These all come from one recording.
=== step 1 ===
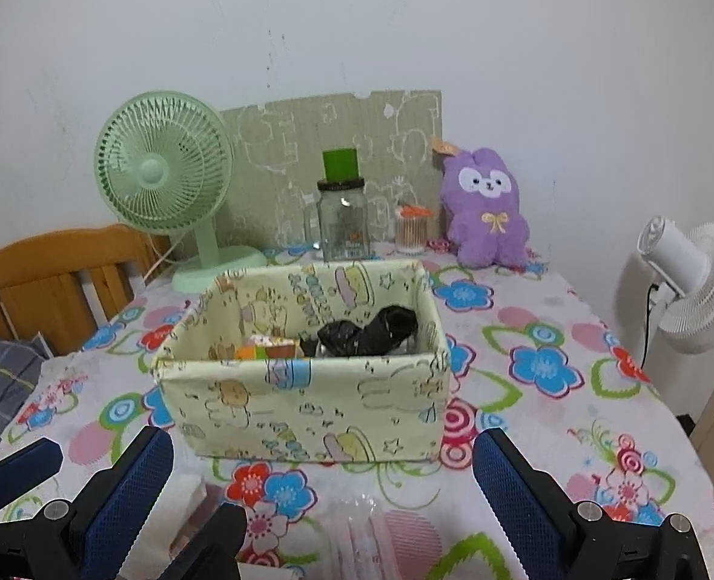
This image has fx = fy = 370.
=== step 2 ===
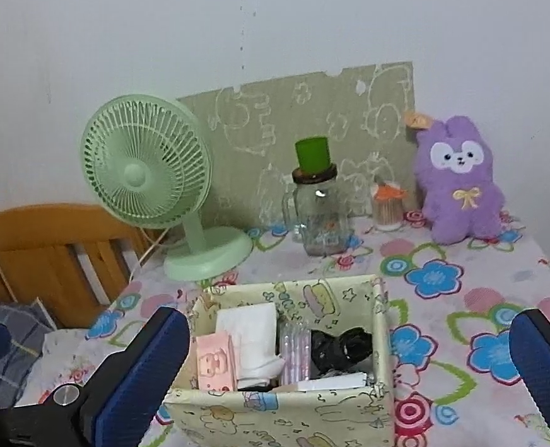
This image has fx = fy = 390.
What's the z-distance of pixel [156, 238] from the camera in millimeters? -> 832 mm
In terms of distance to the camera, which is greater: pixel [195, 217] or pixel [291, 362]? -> pixel [195, 217]
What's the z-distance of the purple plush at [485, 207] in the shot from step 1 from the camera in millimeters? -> 553 mm
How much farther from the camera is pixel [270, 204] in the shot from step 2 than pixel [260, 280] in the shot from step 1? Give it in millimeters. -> 430 mm
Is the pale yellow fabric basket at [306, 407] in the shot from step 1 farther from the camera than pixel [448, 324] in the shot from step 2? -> no
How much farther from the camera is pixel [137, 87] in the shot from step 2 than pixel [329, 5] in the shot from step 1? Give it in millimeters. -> 205 mm
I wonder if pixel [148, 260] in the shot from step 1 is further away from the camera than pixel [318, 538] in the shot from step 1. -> yes
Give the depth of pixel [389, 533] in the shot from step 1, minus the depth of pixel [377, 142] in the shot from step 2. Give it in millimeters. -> -483 mm
